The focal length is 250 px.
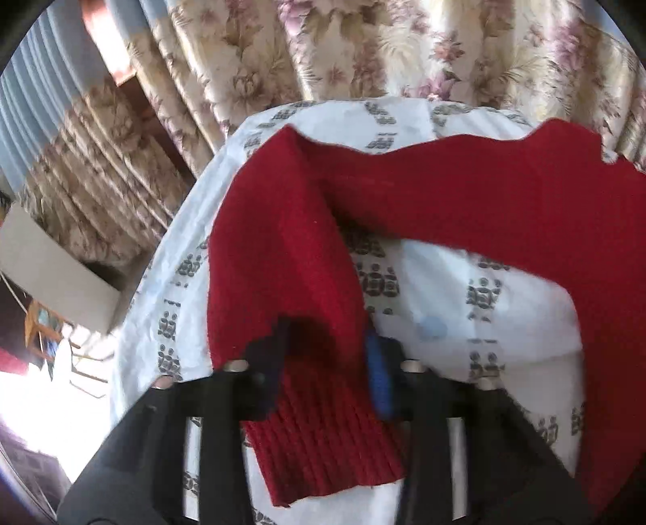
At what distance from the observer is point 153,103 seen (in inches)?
15.30

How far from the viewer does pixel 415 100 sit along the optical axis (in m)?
0.249

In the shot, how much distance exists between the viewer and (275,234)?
0.429ft

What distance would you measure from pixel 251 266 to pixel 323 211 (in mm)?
48

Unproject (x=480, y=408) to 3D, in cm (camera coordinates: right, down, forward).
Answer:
(4.7, 4.5, 5.3)

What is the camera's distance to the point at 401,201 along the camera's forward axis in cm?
14.1

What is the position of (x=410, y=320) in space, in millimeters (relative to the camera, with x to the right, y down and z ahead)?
(46, 32, 122)

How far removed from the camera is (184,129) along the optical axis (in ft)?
1.559

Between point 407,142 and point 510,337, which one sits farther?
point 407,142

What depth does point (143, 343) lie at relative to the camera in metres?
0.145

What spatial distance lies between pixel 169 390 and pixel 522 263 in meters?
0.187

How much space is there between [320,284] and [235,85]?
47.2 cm

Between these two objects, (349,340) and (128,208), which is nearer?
(349,340)

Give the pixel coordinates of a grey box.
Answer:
[52,270]

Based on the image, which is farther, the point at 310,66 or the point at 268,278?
the point at 310,66

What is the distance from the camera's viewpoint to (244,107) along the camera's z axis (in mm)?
422

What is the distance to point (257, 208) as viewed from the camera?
0.449 ft

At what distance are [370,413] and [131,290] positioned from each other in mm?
1566
